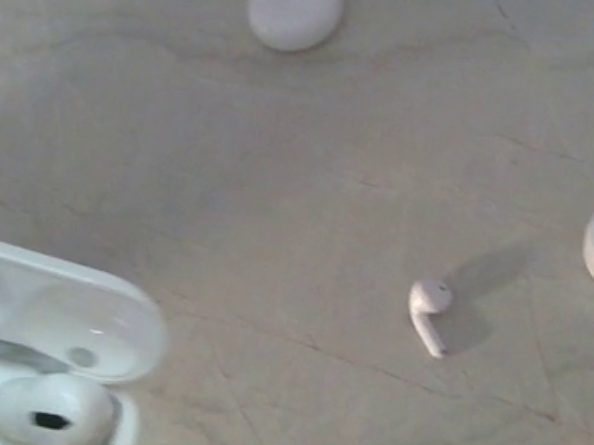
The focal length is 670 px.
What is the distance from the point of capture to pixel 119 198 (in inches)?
13.17

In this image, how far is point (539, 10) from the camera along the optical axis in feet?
1.089

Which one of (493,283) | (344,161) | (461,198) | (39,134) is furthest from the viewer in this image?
(39,134)

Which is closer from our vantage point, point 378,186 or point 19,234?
point 378,186

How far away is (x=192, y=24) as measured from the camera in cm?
37.8

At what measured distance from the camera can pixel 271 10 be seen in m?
0.344

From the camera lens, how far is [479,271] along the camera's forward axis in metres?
0.278

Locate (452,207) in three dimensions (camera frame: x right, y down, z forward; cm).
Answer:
(6.9, -0.7, 29.4)

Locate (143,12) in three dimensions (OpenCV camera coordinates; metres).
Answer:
(-0.089, -0.122, 0.391)

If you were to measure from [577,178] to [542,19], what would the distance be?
0.091 metres

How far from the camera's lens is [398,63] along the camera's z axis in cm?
33.6

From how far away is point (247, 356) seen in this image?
0.926ft

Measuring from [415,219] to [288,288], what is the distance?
0.064m

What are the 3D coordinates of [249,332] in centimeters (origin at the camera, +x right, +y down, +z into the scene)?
(-2.0, 4.8, 28.7)

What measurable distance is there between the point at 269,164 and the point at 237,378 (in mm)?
105

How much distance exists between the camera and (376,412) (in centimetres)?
26.0

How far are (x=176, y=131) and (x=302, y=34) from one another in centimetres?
8.0

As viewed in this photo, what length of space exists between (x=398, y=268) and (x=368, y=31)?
13.5 cm

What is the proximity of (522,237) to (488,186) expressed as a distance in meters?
0.028

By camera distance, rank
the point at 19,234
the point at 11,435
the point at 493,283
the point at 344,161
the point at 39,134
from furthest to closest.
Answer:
the point at 39,134 → the point at 19,234 → the point at 344,161 → the point at 493,283 → the point at 11,435

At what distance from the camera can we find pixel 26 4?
41.7 centimetres

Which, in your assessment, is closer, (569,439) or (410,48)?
(569,439)

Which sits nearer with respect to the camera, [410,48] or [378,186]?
[378,186]
